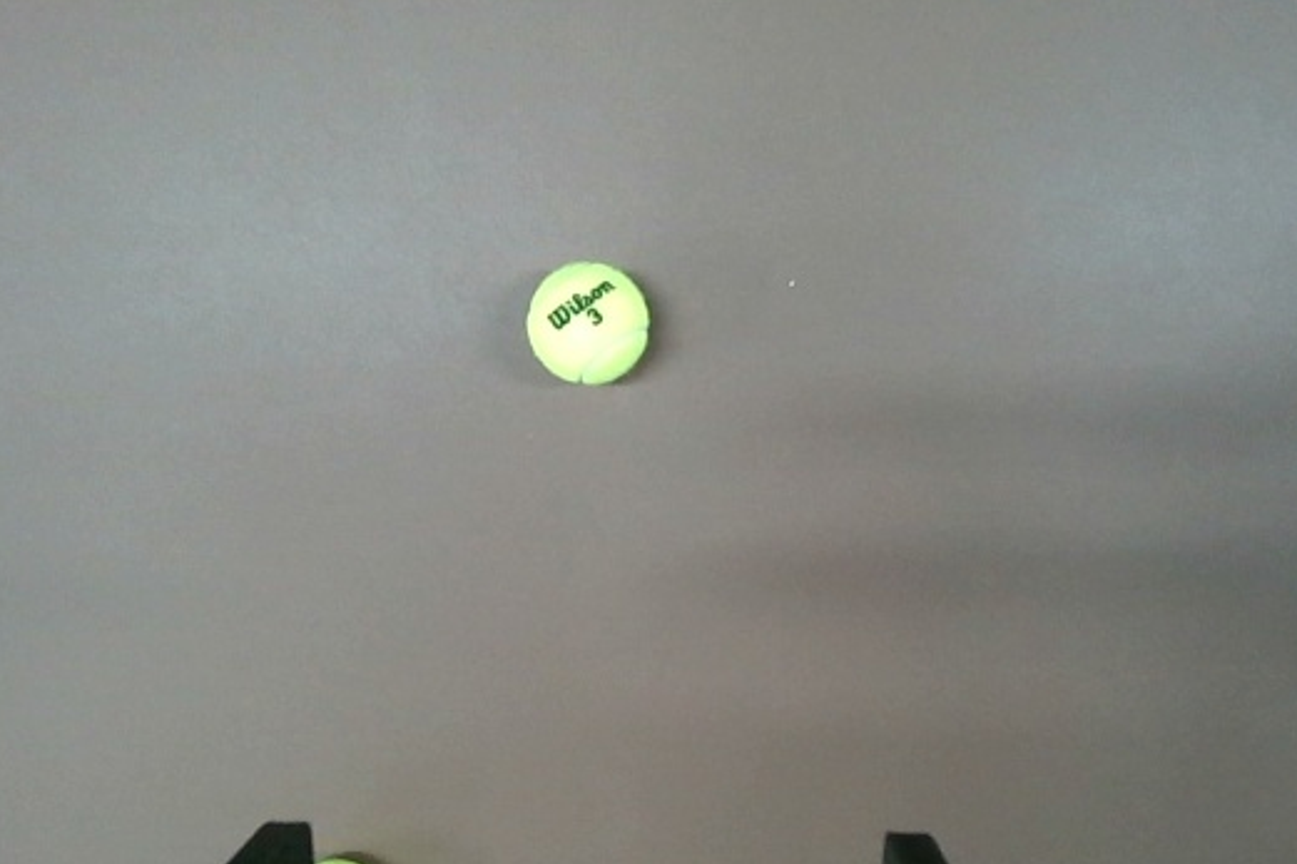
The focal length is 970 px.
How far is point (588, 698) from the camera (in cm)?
63.6
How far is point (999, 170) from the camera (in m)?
0.565
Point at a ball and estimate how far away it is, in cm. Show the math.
Location: (588, 322)
Edge pixels: (588, 262), (588, 384)
Size in the image = 384 − 262 = 122 px
Actual size ≈ 6.7 cm
Depth = focal length × actual size / size in the image = 970 × 6.7 / 122 = 53.3 cm
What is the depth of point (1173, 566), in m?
0.613
